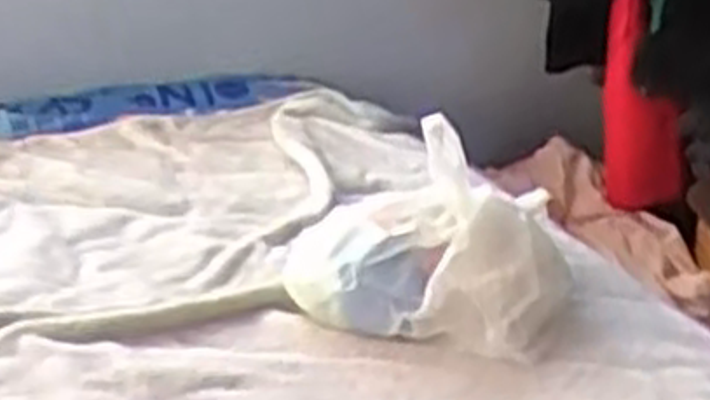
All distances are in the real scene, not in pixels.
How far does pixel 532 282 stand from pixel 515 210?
66 millimetres

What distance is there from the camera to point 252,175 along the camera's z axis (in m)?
1.381

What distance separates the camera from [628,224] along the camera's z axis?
1615mm

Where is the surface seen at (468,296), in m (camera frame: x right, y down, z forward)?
(0.090, 0.076, 1.032)

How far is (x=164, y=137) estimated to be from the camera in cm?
146.0

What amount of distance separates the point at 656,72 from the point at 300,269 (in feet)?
1.809

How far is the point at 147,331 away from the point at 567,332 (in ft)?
1.138

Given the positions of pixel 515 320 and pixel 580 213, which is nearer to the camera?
pixel 515 320

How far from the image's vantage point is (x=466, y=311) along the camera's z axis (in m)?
1.033

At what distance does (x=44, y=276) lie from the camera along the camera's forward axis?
3.772 ft

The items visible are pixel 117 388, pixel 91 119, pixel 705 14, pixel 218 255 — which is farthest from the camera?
pixel 91 119

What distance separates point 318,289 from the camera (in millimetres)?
1075

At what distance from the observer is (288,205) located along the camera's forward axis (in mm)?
1317

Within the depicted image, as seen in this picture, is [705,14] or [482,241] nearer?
[482,241]

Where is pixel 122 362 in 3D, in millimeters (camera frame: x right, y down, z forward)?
(-185, 130, 1022)

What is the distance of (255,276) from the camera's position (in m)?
1.139

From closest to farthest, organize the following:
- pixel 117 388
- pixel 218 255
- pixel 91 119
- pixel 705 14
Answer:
pixel 117 388 < pixel 218 255 < pixel 705 14 < pixel 91 119

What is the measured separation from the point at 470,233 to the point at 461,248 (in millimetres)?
18

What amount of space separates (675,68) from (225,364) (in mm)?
651

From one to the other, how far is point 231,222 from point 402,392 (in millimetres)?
321

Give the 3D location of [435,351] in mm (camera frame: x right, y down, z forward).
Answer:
(64, 122, 1043)

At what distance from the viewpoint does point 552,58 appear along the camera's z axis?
164.9cm

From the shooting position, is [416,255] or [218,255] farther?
[218,255]
